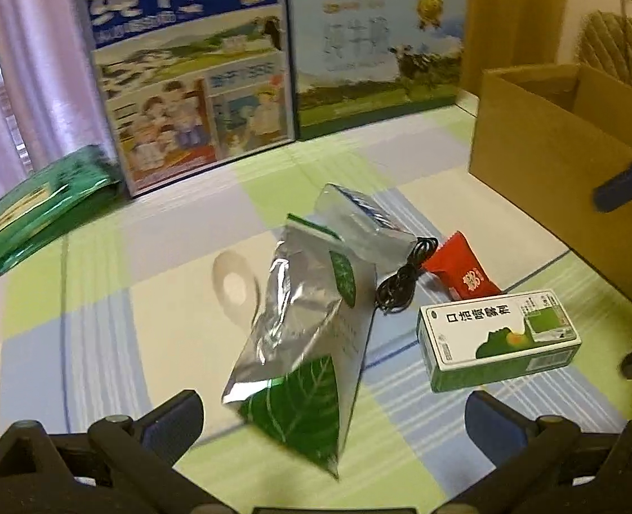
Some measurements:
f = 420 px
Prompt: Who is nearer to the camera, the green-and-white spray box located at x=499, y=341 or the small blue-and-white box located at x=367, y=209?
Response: the green-and-white spray box

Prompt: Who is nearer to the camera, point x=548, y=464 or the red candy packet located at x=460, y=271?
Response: point x=548, y=464

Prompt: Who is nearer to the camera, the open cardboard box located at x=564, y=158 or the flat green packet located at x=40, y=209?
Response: the open cardboard box

